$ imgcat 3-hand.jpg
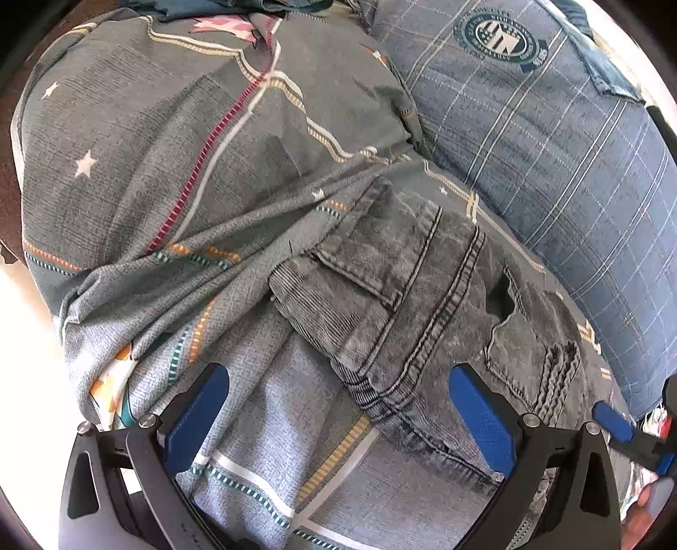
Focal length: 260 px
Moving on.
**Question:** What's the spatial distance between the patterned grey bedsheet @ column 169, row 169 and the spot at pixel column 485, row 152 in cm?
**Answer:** roughly 39.9 cm

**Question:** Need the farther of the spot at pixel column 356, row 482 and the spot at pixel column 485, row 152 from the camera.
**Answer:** The spot at pixel column 485, row 152 is farther.

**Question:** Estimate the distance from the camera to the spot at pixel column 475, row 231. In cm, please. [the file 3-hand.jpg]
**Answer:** It's 18.2 cm away.

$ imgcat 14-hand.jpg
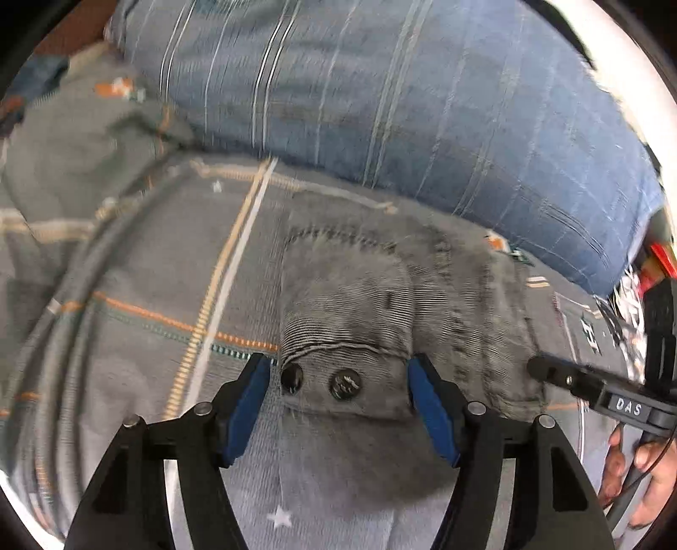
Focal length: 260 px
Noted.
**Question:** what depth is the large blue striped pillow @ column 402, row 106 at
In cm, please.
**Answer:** The camera is 21.9 cm from the large blue striped pillow @ column 402, row 106.

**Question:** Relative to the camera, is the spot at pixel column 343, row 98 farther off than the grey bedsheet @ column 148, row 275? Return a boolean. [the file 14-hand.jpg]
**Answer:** True

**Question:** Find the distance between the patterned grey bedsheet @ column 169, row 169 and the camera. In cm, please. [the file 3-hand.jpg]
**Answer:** Looks like 11.6 cm.

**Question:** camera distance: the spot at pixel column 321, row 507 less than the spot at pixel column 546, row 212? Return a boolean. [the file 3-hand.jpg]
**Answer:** True

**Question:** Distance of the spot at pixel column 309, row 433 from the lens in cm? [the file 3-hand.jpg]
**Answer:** About 12.5 cm from the camera.

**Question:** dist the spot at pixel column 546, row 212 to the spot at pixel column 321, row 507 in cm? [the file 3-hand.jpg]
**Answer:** I get 46.3 cm.

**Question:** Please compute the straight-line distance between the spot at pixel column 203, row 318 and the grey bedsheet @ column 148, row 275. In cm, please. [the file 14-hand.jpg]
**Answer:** Approximately 6.1 cm.

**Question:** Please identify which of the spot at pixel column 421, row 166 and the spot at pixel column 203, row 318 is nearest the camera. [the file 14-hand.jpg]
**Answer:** The spot at pixel column 203, row 318.

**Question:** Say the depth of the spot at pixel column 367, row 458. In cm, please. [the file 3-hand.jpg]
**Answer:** I'd say 12.6 cm.

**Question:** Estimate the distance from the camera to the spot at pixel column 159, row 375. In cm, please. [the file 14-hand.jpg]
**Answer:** 12.8 cm, roughly.

